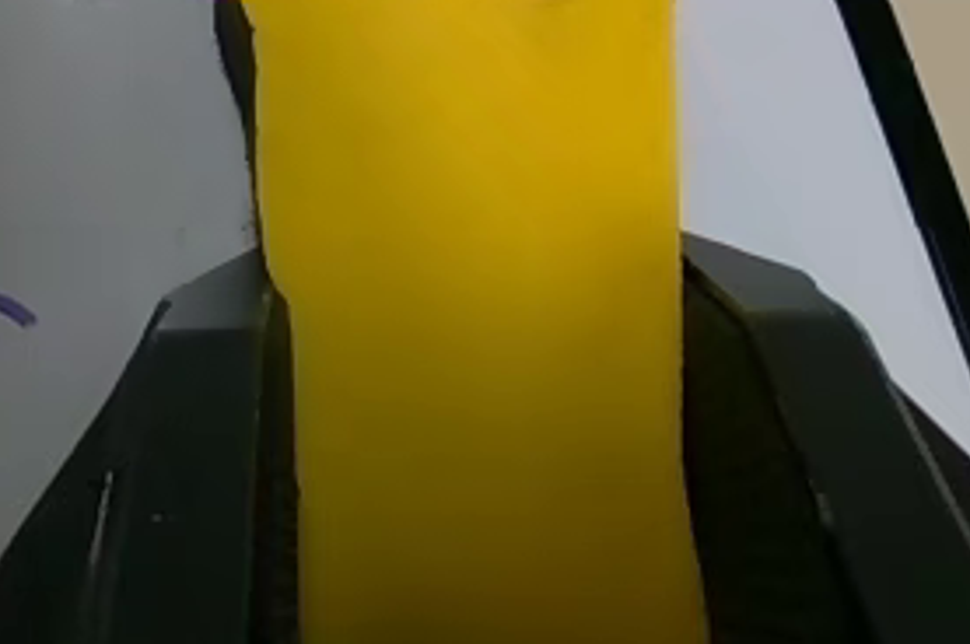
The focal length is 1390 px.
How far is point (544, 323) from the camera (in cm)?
8.8
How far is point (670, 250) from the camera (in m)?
0.09
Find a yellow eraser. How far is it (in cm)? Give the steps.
Location: (470, 281)
Endpoints: (285, 299), (680, 288)
Size in the image = sqrt((680 - 285)^2 + (299 - 288)^2) = 395 px
Actual size ≈ 2.5 cm
Distance = focal length * actual size / size in the image = 1390 * 2.5 / 395 = 8.8 cm
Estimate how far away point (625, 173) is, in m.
0.09
